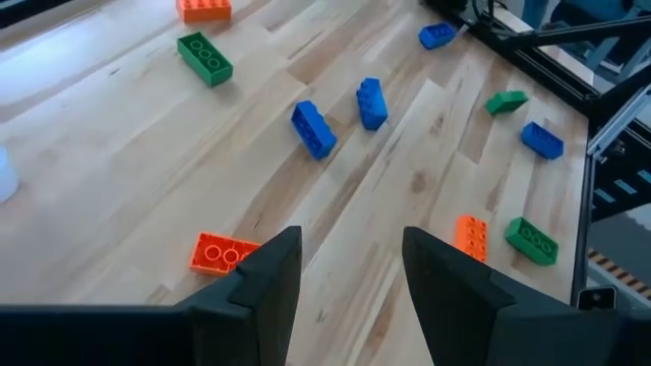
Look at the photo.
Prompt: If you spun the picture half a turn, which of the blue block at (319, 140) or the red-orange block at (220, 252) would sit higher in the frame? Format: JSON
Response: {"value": "the red-orange block"}

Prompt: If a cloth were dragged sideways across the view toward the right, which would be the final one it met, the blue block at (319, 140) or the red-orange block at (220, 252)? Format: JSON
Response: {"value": "the blue block"}

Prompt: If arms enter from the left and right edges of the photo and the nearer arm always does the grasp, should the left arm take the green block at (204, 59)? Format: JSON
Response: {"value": "yes"}

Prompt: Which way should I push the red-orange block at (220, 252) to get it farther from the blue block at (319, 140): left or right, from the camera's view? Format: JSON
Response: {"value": "left"}

